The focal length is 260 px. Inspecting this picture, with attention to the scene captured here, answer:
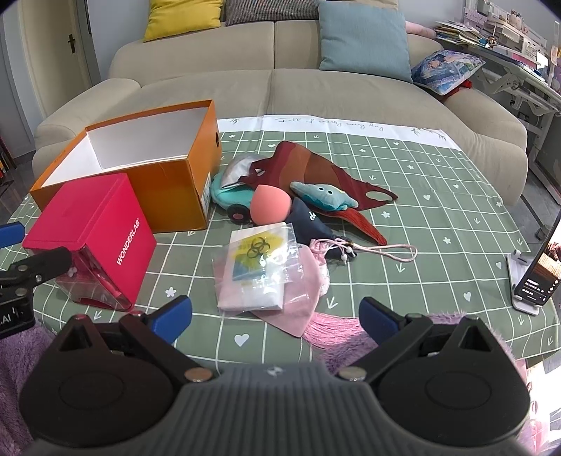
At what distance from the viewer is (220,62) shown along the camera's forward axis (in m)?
1.045

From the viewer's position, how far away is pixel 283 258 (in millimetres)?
262

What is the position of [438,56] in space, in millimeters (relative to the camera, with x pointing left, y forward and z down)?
(-728, 810, -814)

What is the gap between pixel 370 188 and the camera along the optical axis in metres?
0.402

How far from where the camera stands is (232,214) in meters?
0.345

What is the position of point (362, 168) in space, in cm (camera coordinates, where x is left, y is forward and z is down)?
(-15.4, 44.6, -12.2)

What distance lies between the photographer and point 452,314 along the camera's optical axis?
24.8 cm

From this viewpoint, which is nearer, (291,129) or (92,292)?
(92,292)

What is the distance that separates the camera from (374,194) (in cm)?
39.4

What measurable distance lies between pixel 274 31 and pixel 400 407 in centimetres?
138.3

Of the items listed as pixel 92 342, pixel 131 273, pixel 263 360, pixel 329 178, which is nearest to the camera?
pixel 92 342

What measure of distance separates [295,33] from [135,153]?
100.7 cm

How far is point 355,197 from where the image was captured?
1.269 feet

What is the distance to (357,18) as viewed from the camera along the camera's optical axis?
0.832 m

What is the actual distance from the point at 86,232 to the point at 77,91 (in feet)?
10.035

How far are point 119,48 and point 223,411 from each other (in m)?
1.872

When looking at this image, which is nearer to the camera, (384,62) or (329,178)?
(329,178)
